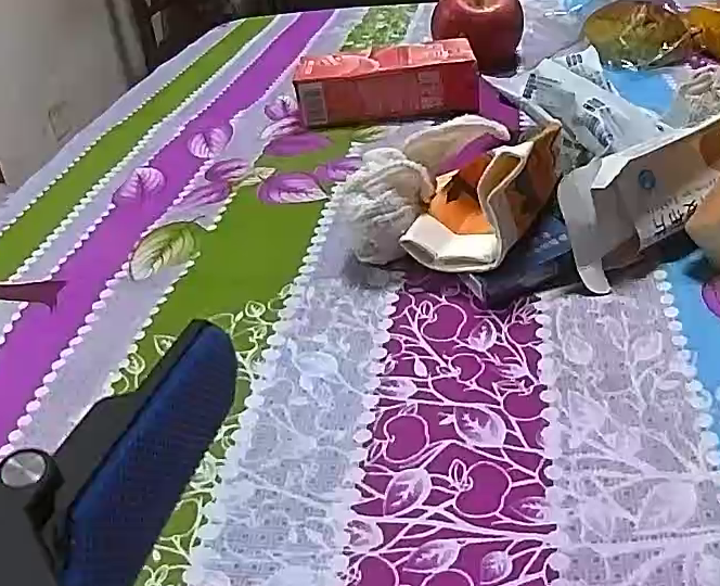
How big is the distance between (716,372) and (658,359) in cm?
2.4

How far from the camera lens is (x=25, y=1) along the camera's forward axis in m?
1.574

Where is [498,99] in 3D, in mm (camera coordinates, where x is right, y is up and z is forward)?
(103, 145, 478)

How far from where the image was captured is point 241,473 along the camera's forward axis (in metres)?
0.234

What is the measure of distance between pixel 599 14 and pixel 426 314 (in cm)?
38.9

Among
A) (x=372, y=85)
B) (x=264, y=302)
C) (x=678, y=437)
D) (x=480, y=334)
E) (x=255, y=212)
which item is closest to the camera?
(x=678, y=437)

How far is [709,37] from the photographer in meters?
0.492

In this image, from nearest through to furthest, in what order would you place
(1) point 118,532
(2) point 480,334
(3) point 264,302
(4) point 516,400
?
(1) point 118,532, (4) point 516,400, (2) point 480,334, (3) point 264,302

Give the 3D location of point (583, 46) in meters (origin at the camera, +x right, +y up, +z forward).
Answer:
(0.196, 0.217, 0.536)

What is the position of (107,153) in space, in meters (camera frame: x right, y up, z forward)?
(-0.201, 0.097, 0.489)

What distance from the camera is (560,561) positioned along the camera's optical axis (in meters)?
0.186

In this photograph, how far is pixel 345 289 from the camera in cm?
31.5

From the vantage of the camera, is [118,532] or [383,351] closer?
[118,532]

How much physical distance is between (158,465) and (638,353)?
20.8cm

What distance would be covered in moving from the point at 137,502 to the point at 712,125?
11.87 inches

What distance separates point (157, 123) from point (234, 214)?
7.64 inches

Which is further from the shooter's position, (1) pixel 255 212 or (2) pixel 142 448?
(1) pixel 255 212

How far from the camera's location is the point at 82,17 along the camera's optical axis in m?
1.869

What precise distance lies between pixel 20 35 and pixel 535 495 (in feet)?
6.054

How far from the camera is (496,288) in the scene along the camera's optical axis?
0.284 metres

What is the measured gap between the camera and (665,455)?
0.680 ft

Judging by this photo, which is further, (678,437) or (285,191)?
(285,191)

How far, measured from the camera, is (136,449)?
8.9cm
